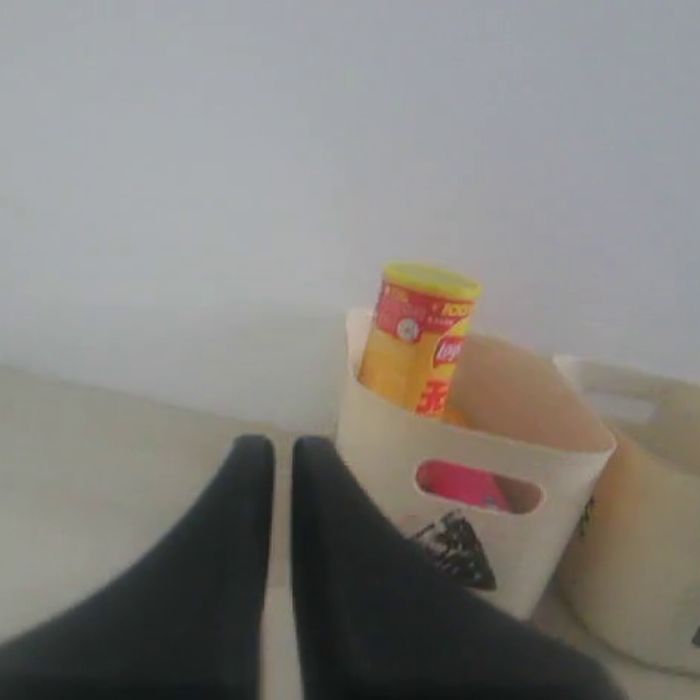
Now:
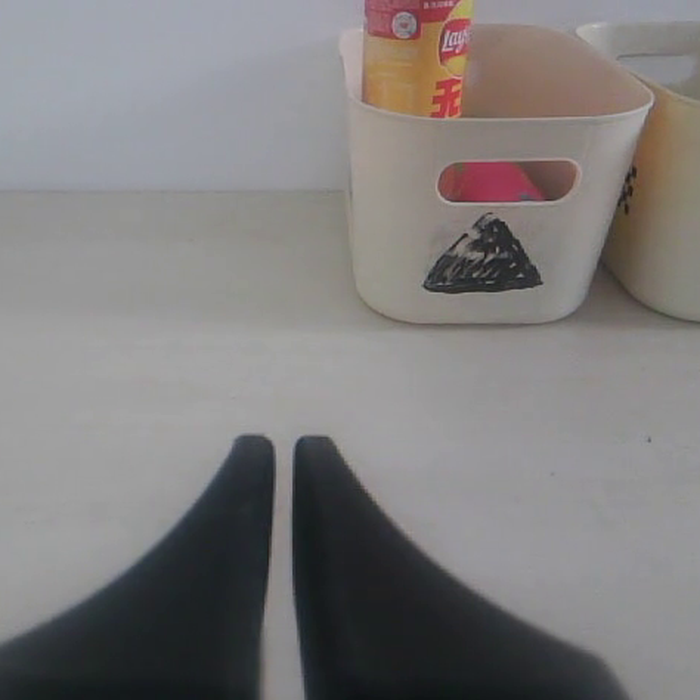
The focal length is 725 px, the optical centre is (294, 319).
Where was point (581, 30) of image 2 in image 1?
[557, 359]
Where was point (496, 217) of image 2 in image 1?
[463, 517]
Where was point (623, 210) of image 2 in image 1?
[579, 535]
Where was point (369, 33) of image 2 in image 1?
[377, 326]
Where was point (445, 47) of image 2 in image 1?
[439, 355]
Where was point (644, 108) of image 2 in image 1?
[607, 453]
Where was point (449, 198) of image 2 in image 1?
[423, 488]
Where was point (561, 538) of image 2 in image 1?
out of view
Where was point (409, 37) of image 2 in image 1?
[410, 340]
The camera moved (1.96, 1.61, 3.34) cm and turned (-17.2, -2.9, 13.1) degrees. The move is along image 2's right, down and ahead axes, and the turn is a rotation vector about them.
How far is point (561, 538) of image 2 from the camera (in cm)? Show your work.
In image 1: out of view, so can't triangulate
Depth ~ 34.7 cm
